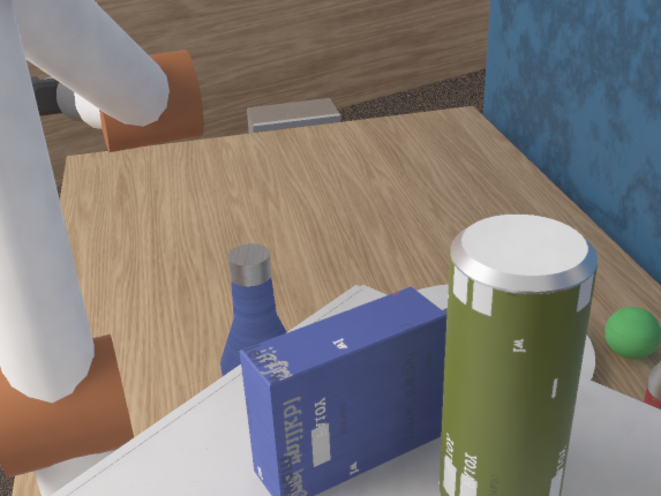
Which is nearest the camera out of the can @ (512,369) and the box @ (344,393)?
Answer:
the can
Which is closer to where the photo was taken from, pixel (519,69) or the ball @ (632,332)?
Answer:
the ball @ (632,332)
Is pixel (495,459) in excess of 20 cm from the lens?
Answer:
yep
what is distance of pixel (186,166) to the camera
Answer in cm.
Answer:
~126.0 cm
Guess how far pixel (462,331) is from the lens. Answer in cm.
Answer:
~30.8 cm
At what distance from the camera does pixel (250,459) appear, in cm?
Answer:
~39.7 cm
